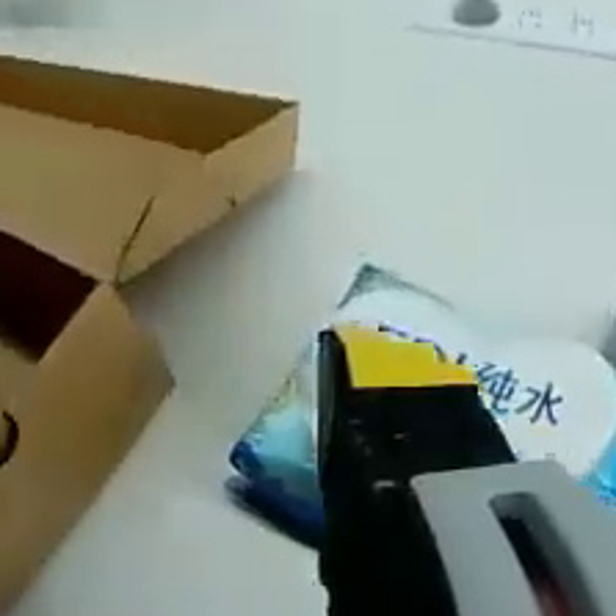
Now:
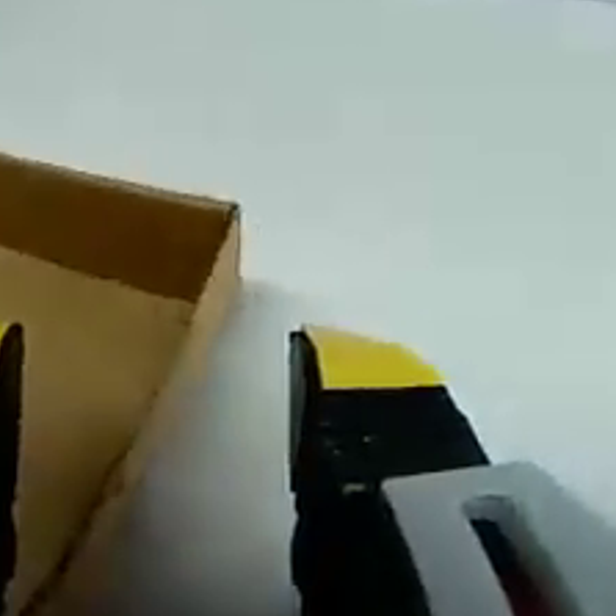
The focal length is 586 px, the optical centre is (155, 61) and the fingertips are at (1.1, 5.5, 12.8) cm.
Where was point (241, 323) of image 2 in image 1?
[292, 189]
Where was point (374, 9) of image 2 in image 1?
[396, 49]
